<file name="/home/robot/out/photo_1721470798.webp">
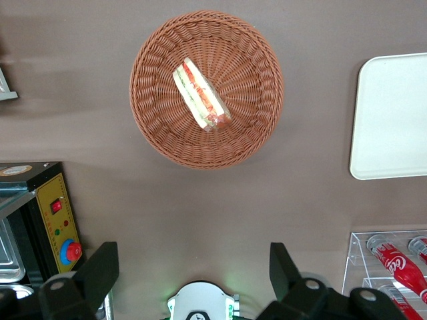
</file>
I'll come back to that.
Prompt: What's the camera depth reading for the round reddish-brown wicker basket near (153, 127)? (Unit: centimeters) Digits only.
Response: 53.4

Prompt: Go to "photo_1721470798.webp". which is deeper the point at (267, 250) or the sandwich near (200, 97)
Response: point at (267, 250)

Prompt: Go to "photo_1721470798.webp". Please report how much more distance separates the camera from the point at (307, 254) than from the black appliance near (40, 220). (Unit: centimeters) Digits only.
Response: 16.1

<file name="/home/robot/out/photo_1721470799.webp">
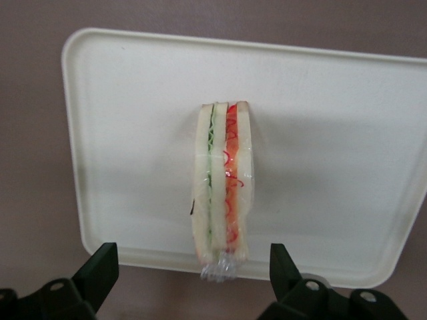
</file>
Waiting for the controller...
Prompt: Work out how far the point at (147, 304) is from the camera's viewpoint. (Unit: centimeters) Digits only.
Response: 36.2

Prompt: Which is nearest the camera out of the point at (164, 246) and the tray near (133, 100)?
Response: tray near (133, 100)

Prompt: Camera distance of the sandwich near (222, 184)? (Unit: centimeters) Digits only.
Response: 21.4

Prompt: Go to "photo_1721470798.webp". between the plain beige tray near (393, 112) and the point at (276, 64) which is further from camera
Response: plain beige tray near (393, 112)

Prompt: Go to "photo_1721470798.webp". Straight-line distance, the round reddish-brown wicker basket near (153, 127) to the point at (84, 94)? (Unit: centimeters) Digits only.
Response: 16.6

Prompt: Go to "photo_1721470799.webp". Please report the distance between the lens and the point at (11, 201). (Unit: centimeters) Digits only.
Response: 31.4

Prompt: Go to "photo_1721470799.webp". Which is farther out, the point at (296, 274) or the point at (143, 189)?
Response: point at (143, 189)

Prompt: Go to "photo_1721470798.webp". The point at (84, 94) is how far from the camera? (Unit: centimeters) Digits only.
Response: 54.6

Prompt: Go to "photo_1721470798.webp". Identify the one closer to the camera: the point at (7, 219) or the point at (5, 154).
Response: point at (7, 219)

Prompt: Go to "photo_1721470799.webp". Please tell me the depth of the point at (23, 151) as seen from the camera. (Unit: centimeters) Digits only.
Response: 29.1

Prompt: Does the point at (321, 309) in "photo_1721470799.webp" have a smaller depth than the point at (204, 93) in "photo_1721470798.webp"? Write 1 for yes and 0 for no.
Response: 1

